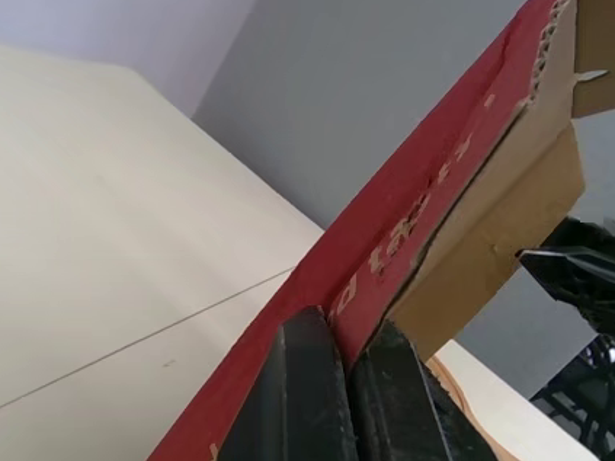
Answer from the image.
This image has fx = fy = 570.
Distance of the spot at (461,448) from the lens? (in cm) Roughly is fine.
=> Looks like 6 cm.
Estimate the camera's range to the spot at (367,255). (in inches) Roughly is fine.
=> Its depth is about 4 in.
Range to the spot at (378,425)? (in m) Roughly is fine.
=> Looks like 0.06 m.
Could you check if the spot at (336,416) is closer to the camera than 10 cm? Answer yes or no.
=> Yes.
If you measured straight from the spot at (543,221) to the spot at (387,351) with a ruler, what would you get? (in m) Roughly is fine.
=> ~0.22 m
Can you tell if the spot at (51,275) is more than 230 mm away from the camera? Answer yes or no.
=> Yes.
